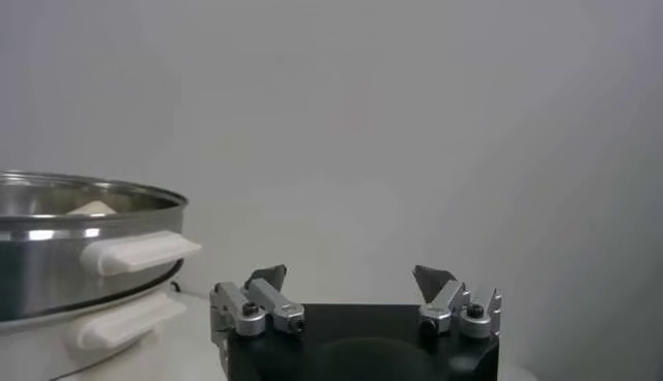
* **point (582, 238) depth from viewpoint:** 512 mm
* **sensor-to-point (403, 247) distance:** 572 mm
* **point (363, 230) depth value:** 587 mm
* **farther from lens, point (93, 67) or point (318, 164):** point (93, 67)
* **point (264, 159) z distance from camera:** 627 mm
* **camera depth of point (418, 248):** 567 mm
